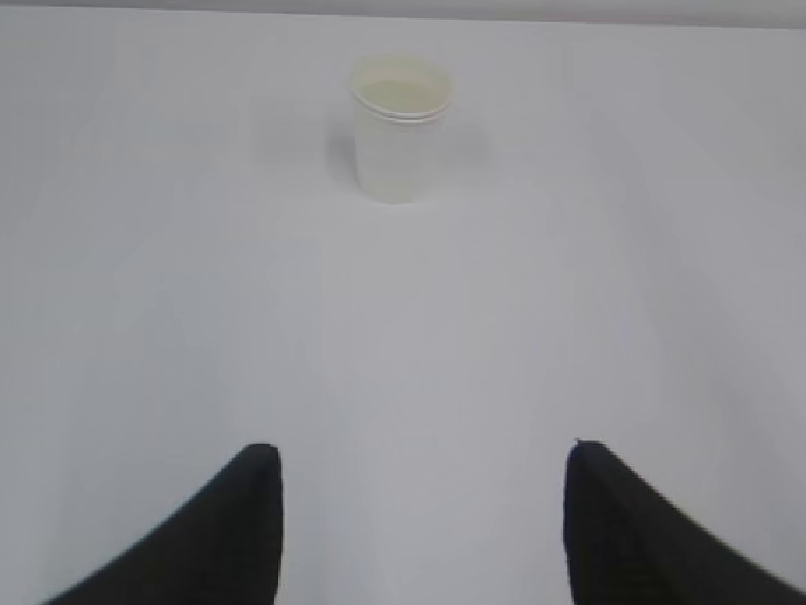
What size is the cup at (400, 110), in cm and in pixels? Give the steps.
Actual span ~ 10.5 cm
Edge pixels: (400, 53), (400, 202)
Apparent span = 202 - 53 = 149 px
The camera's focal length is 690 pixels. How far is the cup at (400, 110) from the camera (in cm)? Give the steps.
Distance = focal length * actual span / apparent span = 690 * 10.5 / 149 = 48.6 cm
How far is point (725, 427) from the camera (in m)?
0.433
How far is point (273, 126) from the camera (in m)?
0.566
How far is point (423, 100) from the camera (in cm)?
50.5
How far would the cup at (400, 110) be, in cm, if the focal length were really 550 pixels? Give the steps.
Distance = focal length * actual span / apparent span = 550 * 10.5 / 149 = 38.8 cm
